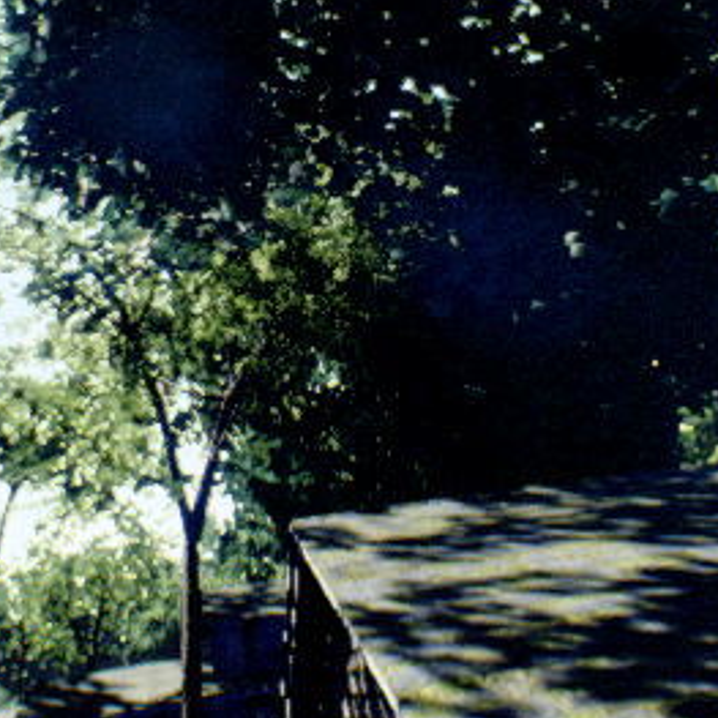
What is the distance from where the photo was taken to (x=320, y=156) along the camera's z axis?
35.3 feet

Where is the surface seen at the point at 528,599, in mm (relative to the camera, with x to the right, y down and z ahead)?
(1209, 1649, 7042)

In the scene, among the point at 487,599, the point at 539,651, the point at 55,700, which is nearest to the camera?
the point at 539,651

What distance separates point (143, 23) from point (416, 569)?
17.8 ft

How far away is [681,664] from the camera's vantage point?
5591 mm

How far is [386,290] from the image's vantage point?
43.3 m

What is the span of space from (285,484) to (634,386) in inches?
700

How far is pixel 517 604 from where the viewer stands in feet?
22.8

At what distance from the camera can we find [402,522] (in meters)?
10.1

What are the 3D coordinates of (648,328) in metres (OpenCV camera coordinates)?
(13.53, -1.85, 42.77)

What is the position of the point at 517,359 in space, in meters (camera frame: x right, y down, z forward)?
(7.36, -0.43, 42.87)

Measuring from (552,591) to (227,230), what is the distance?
7813 mm

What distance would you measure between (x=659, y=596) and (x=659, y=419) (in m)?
52.4

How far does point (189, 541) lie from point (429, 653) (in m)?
24.9

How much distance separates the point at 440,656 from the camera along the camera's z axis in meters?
6.08

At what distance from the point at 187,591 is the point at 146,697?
2549 cm

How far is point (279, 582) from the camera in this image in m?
59.0

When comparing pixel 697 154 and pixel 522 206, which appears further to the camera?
pixel 522 206

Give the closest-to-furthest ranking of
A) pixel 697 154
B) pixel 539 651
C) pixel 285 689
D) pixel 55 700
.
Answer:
pixel 539 651 → pixel 697 154 → pixel 285 689 → pixel 55 700

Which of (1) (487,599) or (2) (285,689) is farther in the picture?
(2) (285,689)

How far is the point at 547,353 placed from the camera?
4303 cm

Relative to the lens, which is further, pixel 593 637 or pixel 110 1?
pixel 110 1

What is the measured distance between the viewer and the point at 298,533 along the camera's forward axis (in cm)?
1005
